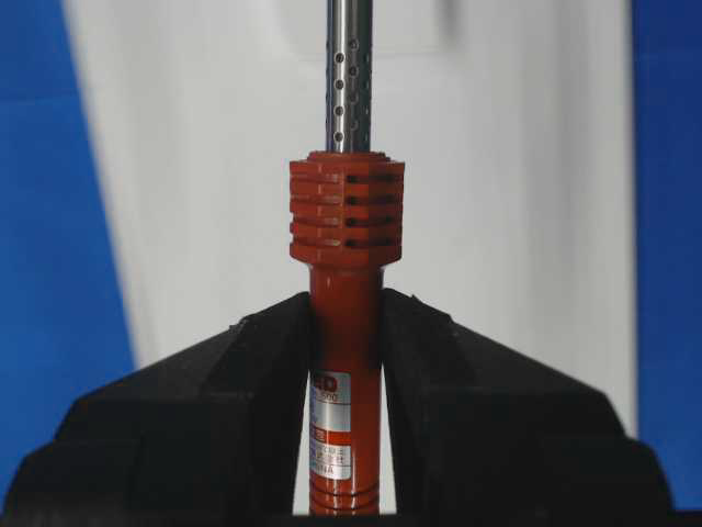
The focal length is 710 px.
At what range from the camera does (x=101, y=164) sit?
0.973 feet

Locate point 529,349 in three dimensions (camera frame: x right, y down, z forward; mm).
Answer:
(85, 35, 334)

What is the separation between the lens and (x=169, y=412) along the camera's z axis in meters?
0.080

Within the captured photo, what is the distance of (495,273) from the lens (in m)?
0.323

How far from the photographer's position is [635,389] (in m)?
0.345

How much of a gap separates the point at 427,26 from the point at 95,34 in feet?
0.440

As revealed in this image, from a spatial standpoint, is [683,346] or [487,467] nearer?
[487,467]

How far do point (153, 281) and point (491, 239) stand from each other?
0.494 ft

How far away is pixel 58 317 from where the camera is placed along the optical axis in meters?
0.310

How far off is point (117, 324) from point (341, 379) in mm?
188

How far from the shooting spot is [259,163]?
0.302 metres

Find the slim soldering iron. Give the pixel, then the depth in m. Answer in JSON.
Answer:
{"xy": [346, 219], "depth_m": 0.147}

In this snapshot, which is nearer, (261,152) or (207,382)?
(207,382)

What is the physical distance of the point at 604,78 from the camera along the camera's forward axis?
0.307 meters

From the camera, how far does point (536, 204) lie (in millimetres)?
318

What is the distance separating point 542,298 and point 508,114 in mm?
85

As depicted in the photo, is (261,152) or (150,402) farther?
(261,152)

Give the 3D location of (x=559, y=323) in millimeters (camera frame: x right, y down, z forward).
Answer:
(99, 23, 332)
